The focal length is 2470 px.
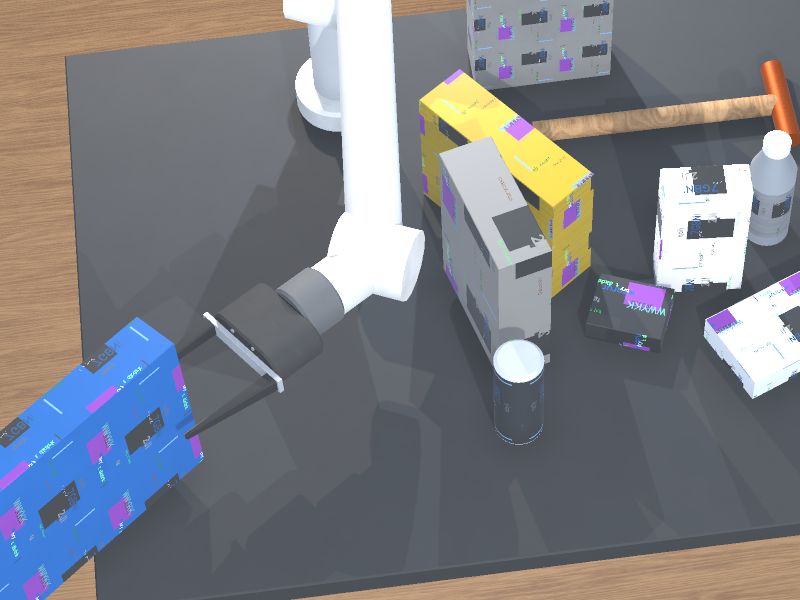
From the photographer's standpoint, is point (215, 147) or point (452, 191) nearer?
point (452, 191)

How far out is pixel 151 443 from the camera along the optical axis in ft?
8.346

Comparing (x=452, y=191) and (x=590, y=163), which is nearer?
(x=452, y=191)

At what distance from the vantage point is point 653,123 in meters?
2.873

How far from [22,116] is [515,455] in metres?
1.645

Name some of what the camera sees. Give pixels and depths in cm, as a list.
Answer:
- box (494, 249): 254.2 cm

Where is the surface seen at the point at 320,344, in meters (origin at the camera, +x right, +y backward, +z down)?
(-0.083, -2.586, 0.047)

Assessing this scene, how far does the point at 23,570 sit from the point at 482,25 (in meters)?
0.831

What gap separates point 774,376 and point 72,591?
129.1cm

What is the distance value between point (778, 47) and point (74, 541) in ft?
3.436

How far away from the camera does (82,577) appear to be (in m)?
3.565

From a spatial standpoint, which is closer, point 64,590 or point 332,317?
point 332,317

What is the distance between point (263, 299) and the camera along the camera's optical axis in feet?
8.550

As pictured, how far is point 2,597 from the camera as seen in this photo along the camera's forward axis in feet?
8.141

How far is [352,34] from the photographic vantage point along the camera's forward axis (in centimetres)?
269.5

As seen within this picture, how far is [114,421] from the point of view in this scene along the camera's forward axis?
8.111ft

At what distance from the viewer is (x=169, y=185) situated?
2.873 m

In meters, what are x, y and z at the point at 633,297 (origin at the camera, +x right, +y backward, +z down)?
(0.257, -2.725, -0.003)
